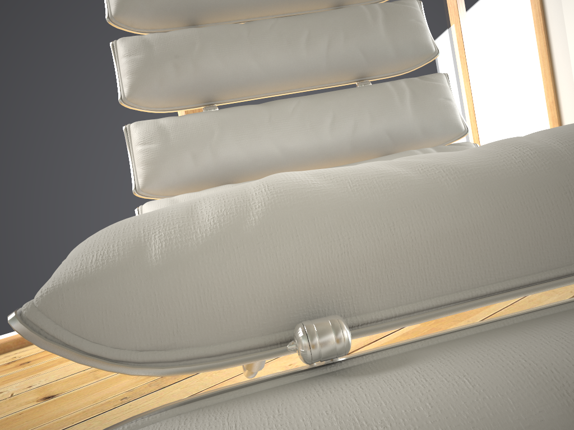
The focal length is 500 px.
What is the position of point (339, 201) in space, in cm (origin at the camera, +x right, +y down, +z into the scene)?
(3, 0, 27)

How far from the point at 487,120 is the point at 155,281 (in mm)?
3218

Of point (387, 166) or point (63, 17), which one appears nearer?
point (387, 166)

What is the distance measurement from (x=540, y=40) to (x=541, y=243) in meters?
3.86

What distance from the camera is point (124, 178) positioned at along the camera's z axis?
1.82 m

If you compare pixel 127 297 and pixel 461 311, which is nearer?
pixel 127 297

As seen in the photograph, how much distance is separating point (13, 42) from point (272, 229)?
1730 millimetres

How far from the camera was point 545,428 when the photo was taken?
19cm

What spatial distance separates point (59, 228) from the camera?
169 centimetres

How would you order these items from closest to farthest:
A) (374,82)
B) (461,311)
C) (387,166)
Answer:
(461,311) < (387,166) < (374,82)

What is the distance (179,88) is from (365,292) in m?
0.64

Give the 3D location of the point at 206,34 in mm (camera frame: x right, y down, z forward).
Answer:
(-132, -271, 813)

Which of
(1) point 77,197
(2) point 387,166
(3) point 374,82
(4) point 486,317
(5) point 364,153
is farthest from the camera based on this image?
(3) point 374,82

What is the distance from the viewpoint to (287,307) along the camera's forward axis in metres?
0.25

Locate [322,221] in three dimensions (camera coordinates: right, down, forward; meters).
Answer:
(0.02, 0.01, 0.27)

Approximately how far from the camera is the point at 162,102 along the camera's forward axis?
0.83 metres

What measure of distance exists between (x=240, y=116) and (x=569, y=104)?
11.5ft

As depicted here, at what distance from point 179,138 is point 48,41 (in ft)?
4.05

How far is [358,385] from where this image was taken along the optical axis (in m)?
0.22

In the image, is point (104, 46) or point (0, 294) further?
point (104, 46)

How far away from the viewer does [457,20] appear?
300cm

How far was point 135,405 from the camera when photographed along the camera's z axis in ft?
3.21

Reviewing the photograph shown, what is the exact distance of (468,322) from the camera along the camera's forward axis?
3.57 ft
